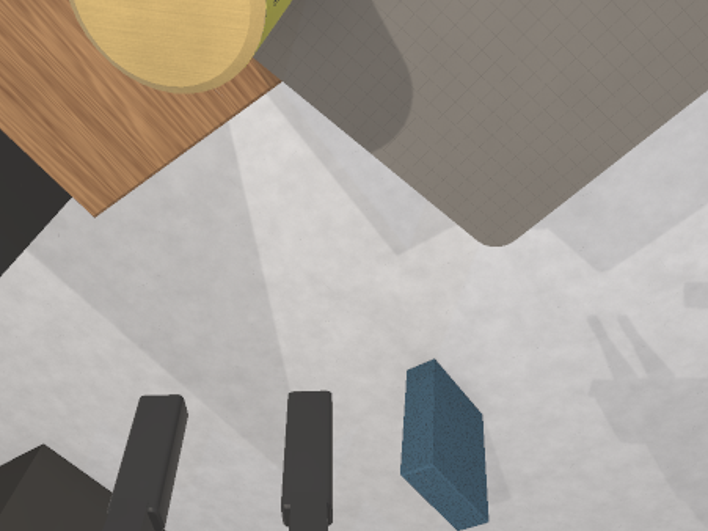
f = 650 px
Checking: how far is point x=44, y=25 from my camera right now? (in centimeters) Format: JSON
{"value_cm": 34}
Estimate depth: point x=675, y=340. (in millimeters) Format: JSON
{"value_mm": 1402}
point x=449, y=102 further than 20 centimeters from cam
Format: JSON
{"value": true}
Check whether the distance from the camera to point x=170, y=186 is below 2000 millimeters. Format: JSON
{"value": true}
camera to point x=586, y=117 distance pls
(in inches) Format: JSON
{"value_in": 13}
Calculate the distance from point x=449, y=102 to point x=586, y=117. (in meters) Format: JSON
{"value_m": 0.07}
